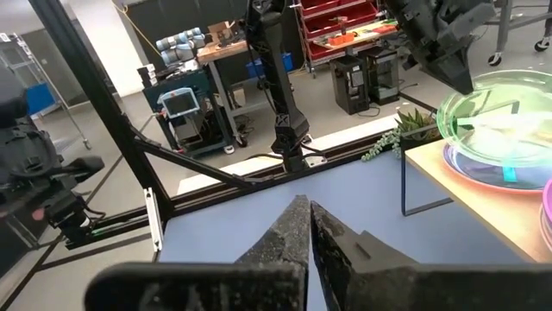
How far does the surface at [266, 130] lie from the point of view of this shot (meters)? about 3.063 m
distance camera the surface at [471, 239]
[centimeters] about 46.2 cm
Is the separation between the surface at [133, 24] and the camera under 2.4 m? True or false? false
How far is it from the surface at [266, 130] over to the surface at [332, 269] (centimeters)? about 301.1 cm
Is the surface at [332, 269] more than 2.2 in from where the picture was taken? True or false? true
